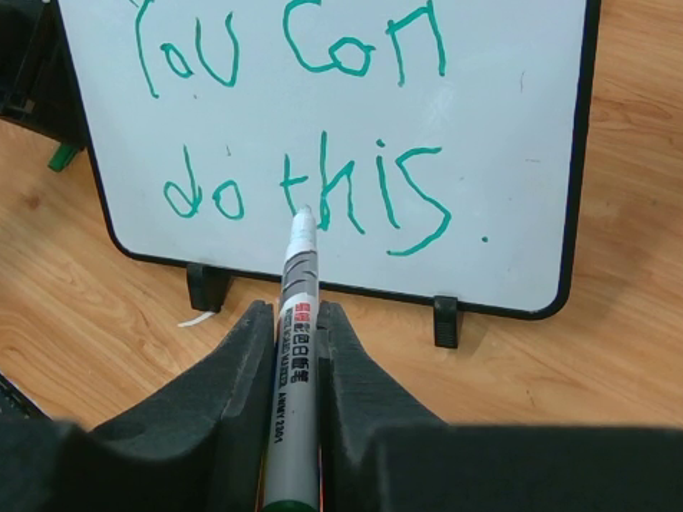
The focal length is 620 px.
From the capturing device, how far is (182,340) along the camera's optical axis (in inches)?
16.16

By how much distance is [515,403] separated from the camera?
340 mm

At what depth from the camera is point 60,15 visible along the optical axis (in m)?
0.352

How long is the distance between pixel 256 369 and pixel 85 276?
1.312ft

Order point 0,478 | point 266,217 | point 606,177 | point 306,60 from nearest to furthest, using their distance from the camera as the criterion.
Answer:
1. point 0,478
2. point 306,60
3. point 266,217
4. point 606,177

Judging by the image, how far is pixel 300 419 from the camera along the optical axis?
10.4 cm

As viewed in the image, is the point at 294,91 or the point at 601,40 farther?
the point at 601,40

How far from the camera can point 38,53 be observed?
1.432 feet

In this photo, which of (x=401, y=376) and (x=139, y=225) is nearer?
(x=401, y=376)

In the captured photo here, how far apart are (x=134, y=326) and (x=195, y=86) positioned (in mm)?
179

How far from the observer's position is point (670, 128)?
39.5 cm

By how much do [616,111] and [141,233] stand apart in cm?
32.6

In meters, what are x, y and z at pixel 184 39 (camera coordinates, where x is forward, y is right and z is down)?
(0.328, -0.085, -0.117)

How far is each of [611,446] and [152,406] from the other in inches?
2.57

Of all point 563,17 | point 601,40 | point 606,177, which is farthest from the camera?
point 601,40

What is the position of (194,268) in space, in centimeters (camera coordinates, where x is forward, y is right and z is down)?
(39.3, -9.4, 0.8)

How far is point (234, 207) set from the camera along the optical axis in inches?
14.53

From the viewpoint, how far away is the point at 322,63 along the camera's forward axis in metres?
0.306

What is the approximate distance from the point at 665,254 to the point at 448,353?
0.136m

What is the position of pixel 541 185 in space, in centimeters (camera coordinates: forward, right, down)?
(29.5, 9.5, -3.4)

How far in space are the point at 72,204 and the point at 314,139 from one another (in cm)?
26.8

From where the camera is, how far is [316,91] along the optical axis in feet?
1.029

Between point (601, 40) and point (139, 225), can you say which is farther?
point (601, 40)
